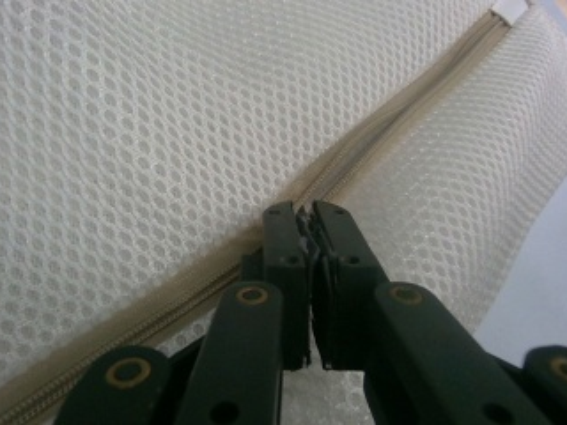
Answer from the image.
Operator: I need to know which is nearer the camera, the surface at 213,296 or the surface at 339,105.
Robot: the surface at 213,296
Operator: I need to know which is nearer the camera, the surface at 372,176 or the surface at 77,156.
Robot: the surface at 77,156
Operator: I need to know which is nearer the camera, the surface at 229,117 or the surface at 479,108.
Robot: the surface at 229,117
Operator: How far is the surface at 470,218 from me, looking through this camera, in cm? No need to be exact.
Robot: 11 cm
